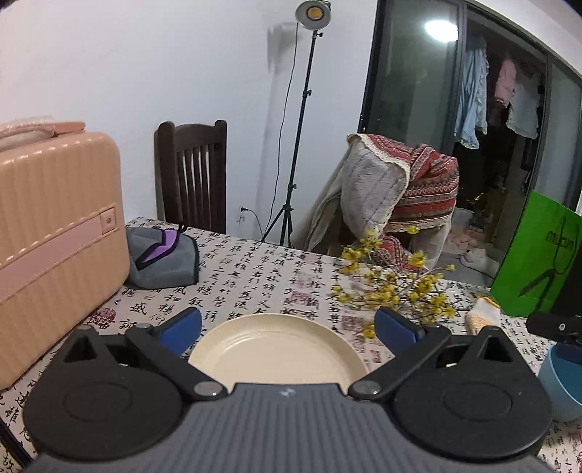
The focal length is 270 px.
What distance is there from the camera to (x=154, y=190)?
0.691 meters

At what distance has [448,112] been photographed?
157.8 cm

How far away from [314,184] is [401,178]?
3.193 ft

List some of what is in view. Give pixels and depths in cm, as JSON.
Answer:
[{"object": "pink suitcase", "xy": [55, 233], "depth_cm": 21.9}, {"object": "table", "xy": [255, 266], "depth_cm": 51.5}, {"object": "grey pouch", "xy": [163, 258], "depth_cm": 45.0}]

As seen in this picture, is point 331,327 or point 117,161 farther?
point 331,327

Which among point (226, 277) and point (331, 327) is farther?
point (226, 277)

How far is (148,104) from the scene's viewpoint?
21.93 inches

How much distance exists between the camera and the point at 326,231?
46.40 inches

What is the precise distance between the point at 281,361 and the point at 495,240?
4122 millimetres

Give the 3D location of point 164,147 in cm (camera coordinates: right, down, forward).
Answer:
(-33.2, -25.4, 63.9)

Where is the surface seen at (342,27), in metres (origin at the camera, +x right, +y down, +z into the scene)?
(0.351, -1.408, 1.343)

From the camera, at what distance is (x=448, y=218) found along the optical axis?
0.990 meters

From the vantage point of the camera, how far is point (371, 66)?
152.1 centimetres

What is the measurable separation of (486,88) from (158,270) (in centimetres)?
294.3

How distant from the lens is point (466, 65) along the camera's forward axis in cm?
179.3

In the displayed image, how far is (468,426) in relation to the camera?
0.125 ft

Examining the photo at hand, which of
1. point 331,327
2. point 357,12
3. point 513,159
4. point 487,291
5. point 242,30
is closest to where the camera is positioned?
point 331,327

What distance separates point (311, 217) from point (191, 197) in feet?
1.874
